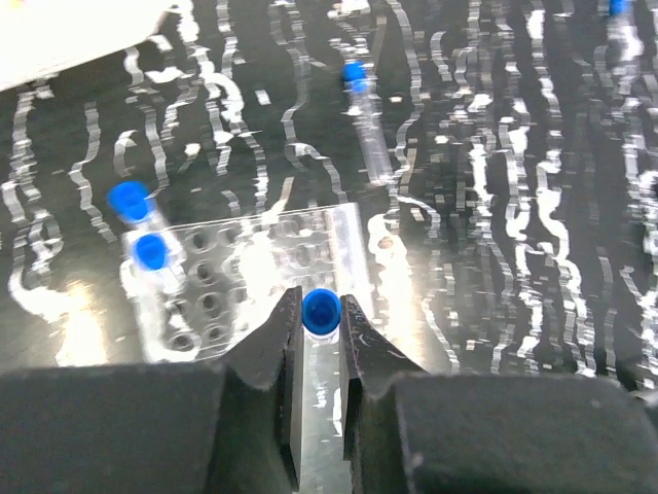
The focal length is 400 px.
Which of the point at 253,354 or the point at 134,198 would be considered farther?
the point at 134,198

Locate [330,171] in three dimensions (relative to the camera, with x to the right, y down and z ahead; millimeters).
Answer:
(0, -56, 285)

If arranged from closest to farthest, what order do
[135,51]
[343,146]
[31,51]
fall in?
[31,51], [135,51], [343,146]

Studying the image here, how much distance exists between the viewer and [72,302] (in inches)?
8.93

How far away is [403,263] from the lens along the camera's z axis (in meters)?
0.30

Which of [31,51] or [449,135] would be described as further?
[449,135]

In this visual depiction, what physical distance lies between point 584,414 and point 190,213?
247 mm

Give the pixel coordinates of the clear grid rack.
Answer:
[247, 271]

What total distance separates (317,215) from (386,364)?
0.20 meters

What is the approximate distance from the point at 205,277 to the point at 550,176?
0.31m

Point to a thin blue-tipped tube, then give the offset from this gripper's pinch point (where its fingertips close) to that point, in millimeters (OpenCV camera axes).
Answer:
(320, 306), offset (-1, -2, -20)

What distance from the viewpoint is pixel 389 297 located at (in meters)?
0.30

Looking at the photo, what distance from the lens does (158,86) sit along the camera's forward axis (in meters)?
0.25

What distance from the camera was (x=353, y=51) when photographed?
0.965 feet

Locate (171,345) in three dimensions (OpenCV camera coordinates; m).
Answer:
(-0.097, 0.058, 0.244)

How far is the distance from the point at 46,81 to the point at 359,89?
19.4cm

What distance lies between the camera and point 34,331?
0.721ft

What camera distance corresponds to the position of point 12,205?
8.60 inches

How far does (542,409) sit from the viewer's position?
3.3cm
